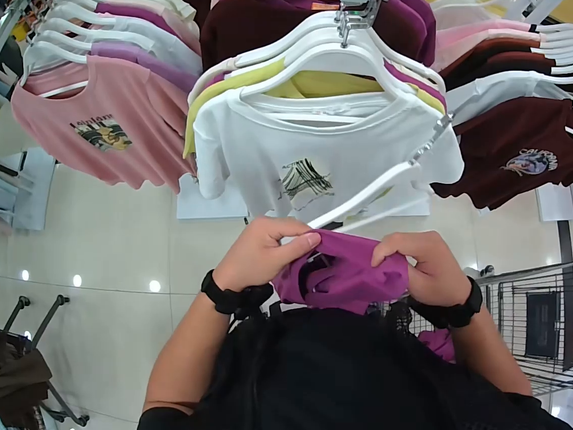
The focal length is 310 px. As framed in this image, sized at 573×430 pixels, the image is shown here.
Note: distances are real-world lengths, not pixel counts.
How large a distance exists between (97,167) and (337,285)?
80.7 cm

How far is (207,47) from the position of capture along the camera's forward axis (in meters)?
0.522

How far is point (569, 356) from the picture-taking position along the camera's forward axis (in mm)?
1349

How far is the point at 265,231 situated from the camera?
0.368 meters

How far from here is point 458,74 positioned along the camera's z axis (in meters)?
0.537

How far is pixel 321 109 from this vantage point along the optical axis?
1.384 ft

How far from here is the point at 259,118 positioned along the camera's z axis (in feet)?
1.363

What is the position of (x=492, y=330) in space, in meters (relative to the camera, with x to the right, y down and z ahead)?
(0.257, 0.152, 0.314)

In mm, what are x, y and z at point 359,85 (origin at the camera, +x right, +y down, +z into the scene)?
(96, -182, 400)

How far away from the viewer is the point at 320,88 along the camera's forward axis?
0.399 m

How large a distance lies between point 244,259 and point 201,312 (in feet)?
0.296

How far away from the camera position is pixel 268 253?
0.363 meters

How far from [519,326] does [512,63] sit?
103.1 cm

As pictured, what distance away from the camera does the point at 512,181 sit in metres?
0.713

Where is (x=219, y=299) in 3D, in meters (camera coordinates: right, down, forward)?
(-0.087, 0.104, 0.377)

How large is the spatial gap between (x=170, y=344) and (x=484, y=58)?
29.02 inches
